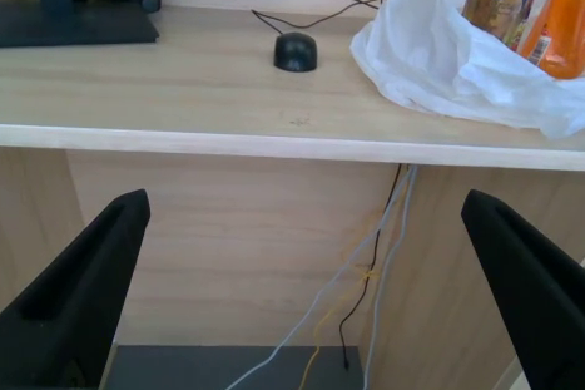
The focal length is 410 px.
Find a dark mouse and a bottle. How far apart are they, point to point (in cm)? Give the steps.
Dark mouse: at (295, 49), depth ≈ 45.0 cm
Bottle: at (556, 48), depth ≈ 43.5 cm
Difference in the image plane ≈ 28.4 cm
Depth difference = 45.0 - 43.5 = 1.5 cm
Distance = sqrt(difference in the image plane^2 + depth difference^2) = sqrt(28.4^2 + 1.5^2) = 28.4 cm
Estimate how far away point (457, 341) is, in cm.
68.9
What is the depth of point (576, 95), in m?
0.302
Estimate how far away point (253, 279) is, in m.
1.081
